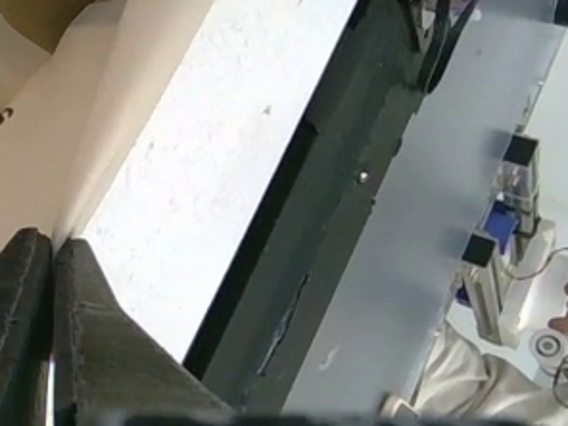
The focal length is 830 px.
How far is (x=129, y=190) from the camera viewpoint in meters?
0.289

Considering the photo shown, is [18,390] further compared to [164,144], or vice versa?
[164,144]

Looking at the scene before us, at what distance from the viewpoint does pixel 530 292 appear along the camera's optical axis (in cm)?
115.8

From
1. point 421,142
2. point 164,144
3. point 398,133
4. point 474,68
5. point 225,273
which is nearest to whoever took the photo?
point 164,144

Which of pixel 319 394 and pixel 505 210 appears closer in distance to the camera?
pixel 319 394

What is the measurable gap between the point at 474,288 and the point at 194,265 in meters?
0.752

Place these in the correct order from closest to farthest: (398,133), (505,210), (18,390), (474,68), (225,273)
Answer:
(18,390) < (225,273) < (398,133) < (474,68) < (505,210)

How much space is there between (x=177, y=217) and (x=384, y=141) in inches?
9.20

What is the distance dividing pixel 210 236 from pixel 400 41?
205mm

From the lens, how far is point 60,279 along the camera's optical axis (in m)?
0.116

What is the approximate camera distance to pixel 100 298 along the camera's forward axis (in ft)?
0.348

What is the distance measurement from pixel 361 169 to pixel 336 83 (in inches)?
2.88

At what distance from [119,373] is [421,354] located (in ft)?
2.744

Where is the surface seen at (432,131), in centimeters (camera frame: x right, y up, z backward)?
(10.3, 6.0, -63.9)

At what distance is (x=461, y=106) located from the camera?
2.286 feet

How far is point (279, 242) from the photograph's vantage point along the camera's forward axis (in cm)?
44.0

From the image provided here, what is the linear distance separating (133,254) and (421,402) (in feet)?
2.990

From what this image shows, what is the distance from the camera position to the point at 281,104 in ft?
1.251

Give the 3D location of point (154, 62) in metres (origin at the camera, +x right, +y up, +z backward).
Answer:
(-0.024, 0.028, -0.152)

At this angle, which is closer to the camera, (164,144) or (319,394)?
(164,144)

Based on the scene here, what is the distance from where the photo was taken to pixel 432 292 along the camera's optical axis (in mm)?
849

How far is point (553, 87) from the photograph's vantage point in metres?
2.559

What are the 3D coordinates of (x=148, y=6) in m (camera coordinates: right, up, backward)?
(-0.025, 0.039, -0.155)
